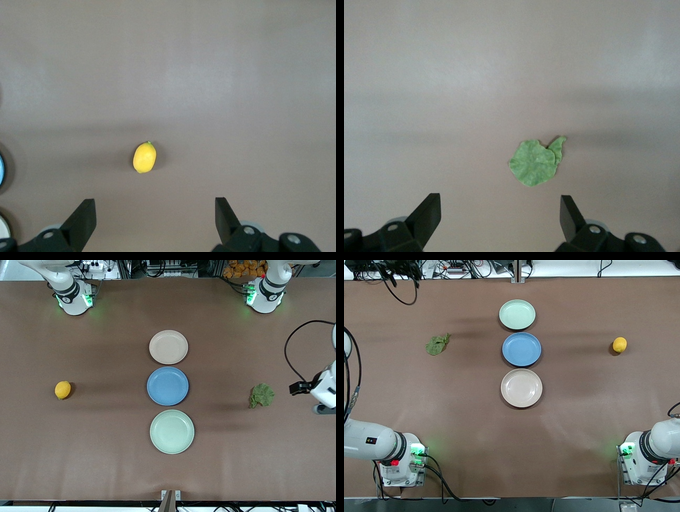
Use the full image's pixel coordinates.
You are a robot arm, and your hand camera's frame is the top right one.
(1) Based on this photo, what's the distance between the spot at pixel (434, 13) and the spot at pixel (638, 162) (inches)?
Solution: 21.8 inches.
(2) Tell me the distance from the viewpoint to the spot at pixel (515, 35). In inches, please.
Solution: 16.6 inches.
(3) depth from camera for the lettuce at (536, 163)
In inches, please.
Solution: 18.4 inches.
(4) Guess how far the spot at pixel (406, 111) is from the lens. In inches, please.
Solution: 18.9 inches.
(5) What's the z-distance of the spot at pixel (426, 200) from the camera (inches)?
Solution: 5.4 inches.
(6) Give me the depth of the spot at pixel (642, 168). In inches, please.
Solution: 17.9 inches.
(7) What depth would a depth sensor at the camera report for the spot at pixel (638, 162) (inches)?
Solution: 17.9 inches.
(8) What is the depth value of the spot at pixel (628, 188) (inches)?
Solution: 18.4 inches.
